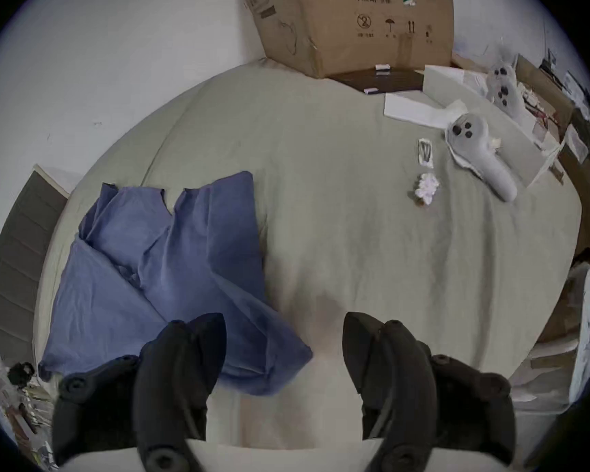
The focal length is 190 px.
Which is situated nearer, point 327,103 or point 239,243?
point 239,243

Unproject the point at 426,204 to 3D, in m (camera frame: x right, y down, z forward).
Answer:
(0.131, -0.031, 0.164)

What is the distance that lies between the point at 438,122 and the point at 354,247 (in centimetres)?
25.5

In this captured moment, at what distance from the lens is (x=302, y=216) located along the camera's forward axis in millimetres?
183

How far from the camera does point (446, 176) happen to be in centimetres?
17.3

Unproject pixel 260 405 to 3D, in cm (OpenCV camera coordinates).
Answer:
(-2.4, 13.0, 11.0)

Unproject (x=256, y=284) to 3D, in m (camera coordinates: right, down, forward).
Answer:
(-0.033, 0.043, 0.163)

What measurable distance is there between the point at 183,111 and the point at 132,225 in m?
0.432

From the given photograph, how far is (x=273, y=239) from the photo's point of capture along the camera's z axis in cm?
17.6

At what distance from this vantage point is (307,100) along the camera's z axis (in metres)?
0.298

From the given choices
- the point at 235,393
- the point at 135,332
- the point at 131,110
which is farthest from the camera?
the point at 131,110

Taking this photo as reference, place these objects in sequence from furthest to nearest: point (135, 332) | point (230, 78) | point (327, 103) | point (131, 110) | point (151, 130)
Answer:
point (131, 110)
point (230, 78)
point (151, 130)
point (327, 103)
point (135, 332)

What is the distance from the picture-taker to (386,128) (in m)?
0.225

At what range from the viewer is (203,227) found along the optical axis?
0.622 feet

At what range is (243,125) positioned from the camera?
29.2 cm

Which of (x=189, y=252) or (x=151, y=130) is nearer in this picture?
(x=189, y=252)

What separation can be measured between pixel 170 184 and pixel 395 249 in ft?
1.034

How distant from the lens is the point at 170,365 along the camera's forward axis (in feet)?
0.186

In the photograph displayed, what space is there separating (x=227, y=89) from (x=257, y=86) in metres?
0.126

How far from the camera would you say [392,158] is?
7.79 inches

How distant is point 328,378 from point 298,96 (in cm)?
42.2

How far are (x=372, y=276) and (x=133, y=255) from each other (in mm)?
285

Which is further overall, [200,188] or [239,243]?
[200,188]
